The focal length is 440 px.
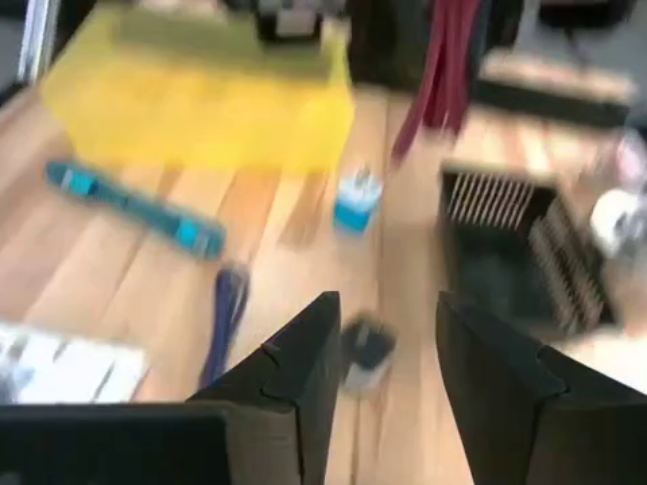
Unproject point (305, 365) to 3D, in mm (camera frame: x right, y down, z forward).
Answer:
(-3, 20, 70)

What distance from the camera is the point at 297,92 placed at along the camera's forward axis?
52.3 cm

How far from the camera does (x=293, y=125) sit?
37.9 centimetres

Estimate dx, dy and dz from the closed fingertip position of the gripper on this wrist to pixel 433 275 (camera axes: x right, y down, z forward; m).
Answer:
(0.073, 0.009, 0.250)

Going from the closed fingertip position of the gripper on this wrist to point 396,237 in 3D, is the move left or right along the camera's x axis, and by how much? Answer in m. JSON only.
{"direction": "right", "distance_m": 0.047}

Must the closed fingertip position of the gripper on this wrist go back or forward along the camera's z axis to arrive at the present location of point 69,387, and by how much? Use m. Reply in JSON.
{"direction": "forward", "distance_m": 0.146}

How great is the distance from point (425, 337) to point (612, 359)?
0.149 m

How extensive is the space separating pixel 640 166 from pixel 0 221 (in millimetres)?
588

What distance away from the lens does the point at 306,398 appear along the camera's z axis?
0.067 meters

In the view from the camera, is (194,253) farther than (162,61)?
No

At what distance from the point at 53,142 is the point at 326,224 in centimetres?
26.3

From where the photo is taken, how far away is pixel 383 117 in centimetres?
50.8

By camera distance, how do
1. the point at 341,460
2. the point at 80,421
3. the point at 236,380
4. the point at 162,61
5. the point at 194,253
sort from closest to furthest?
the point at 80,421, the point at 236,380, the point at 341,460, the point at 194,253, the point at 162,61

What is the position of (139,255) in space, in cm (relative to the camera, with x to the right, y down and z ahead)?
(-13.8, 1.0, 34.1)

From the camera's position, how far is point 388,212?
403 mm

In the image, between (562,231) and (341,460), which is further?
(562,231)

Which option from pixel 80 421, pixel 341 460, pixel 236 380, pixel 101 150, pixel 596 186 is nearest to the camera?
pixel 80 421

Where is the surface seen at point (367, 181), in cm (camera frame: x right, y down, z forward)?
(3.7, -5.1, 36.7)

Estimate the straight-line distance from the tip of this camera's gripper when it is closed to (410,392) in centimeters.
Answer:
20.2

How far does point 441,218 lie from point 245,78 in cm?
30.2

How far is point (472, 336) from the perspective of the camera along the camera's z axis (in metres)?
0.077

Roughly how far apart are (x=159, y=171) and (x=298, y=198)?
0.127 metres

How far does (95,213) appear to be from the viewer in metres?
0.364

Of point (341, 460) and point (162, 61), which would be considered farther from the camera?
point (162, 61)

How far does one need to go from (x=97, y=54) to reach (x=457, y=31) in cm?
40.7

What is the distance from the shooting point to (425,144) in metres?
0.481

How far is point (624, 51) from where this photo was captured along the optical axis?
2941 millimetres
